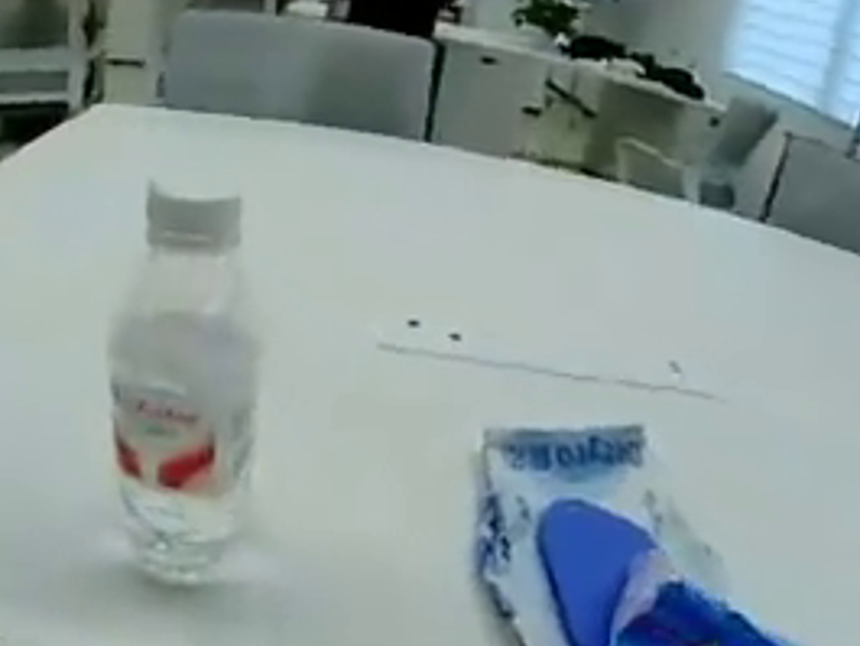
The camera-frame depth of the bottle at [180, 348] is 8.7 inches.
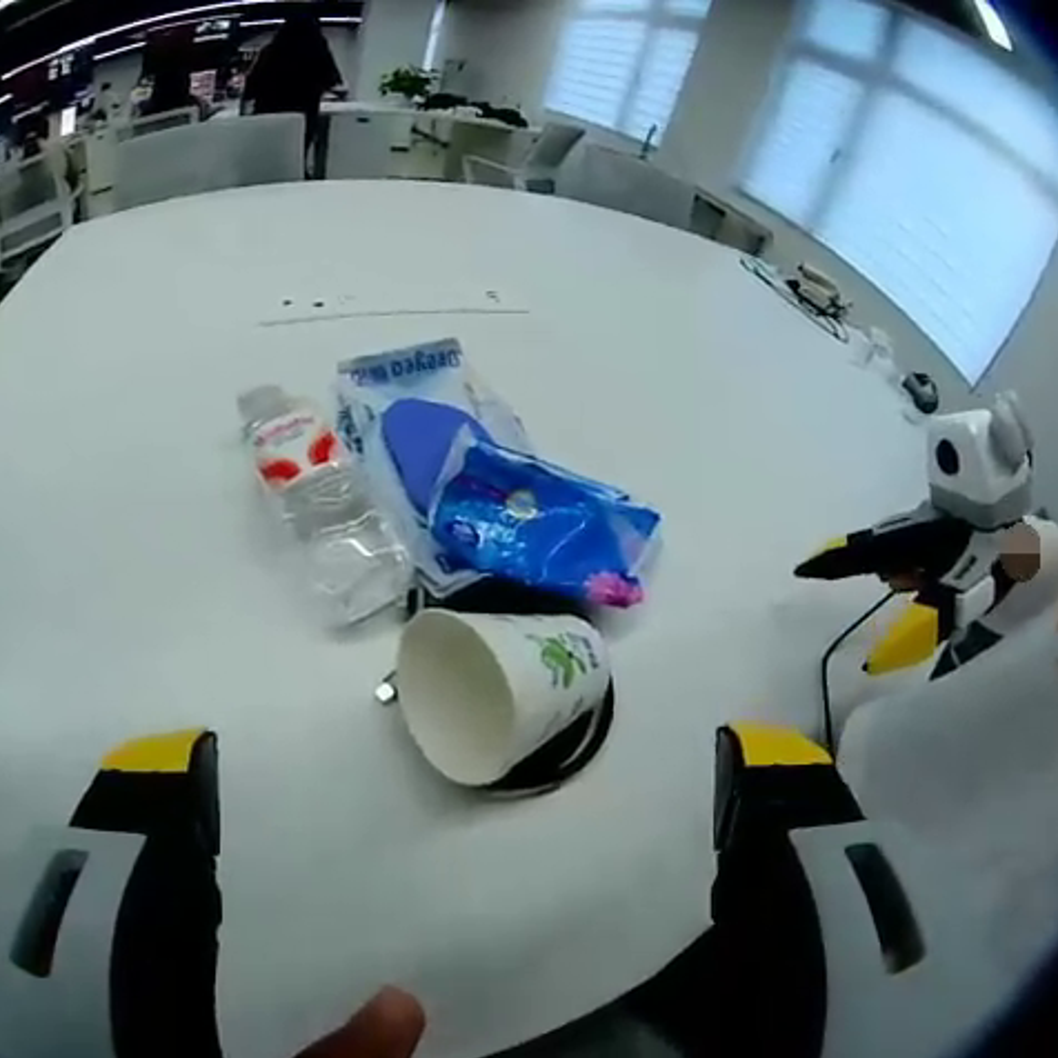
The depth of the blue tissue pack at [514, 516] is 10.6 inches.
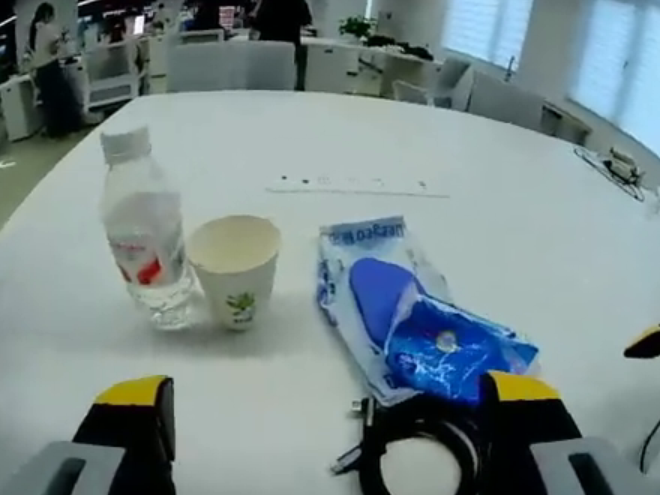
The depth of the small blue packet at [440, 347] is 9.2 inches.
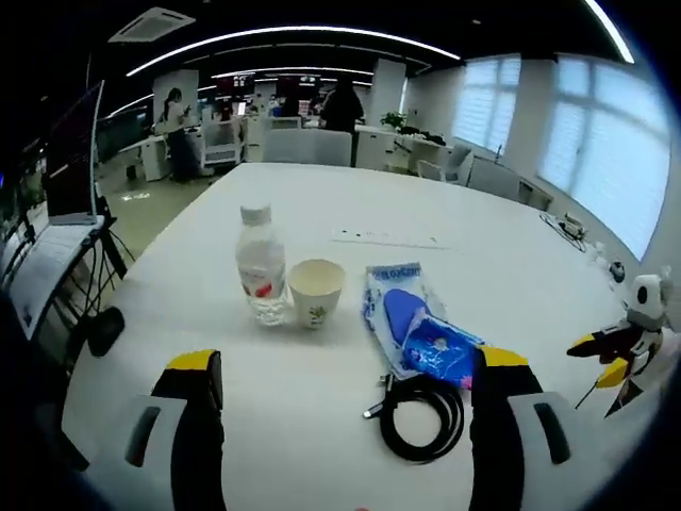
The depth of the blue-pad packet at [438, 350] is 10.1 inches.
